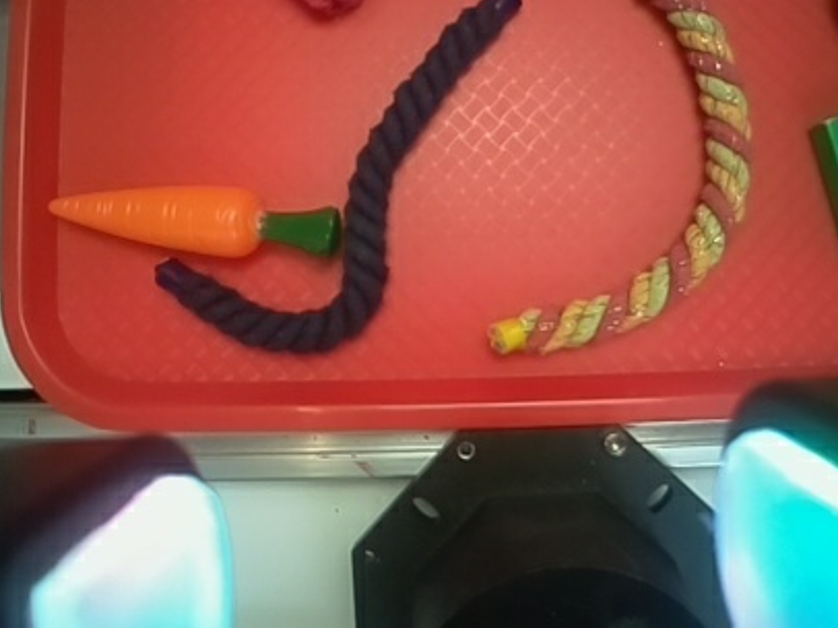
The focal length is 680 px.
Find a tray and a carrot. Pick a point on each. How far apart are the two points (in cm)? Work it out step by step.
Tray: pixel (40, 87), depth ≈ 27.0 cm
Carrot: pixel (192, 222), depth ≈ 26.3 cm
Gap across the image ≈ 8.8 cm
Depth gap = 27.0 − 26.3 = 0.7 cm
Total distance = √(gap across the image² + depth gap²) = √(8.8² + 0.7²) = 8.8 cm
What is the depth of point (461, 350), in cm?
27.2
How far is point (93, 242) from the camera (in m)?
0.276
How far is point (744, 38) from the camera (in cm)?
28.3
